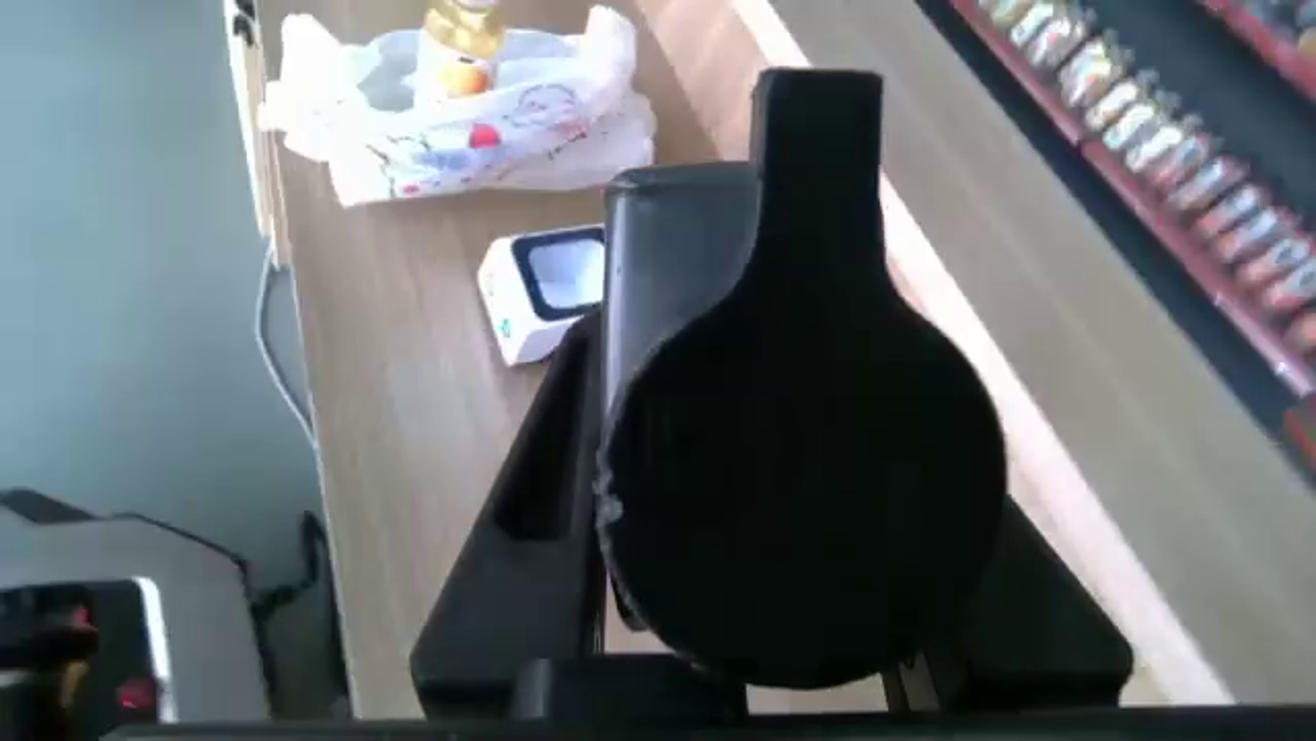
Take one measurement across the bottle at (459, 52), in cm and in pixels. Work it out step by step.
Actual size ~ 6.5 cm
Opposite edges: (418, 52), (498, 52)
Size in pixels = 498 - 418 = 80 px
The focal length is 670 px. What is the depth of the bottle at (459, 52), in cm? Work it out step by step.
Distance = focal length * actual size / size in pixels = 670 * 6.5 / 80 = 54.4 cm
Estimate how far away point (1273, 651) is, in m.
0.297
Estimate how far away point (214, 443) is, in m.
1.047
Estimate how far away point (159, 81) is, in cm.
139.4
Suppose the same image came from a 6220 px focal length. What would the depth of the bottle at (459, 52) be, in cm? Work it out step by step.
Distance = focal length * actual size / size in pixels = 6220 * 6.5 / 80 = 505.4 cm
